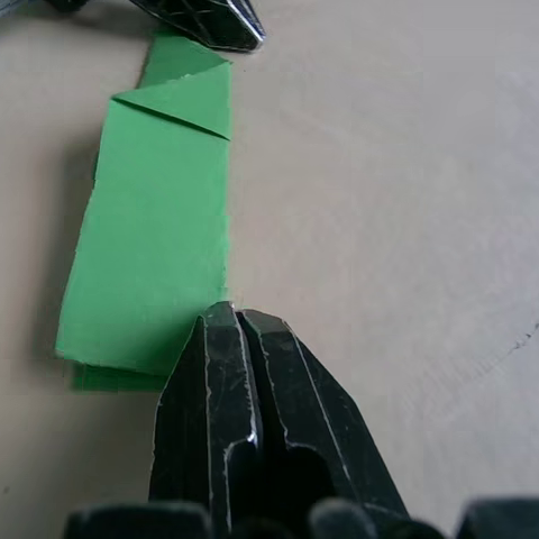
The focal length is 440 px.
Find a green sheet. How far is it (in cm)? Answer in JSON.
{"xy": [152, 253], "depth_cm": 10.6}
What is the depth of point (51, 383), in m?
0.103
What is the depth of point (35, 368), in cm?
10.5
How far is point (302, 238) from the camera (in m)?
0.130
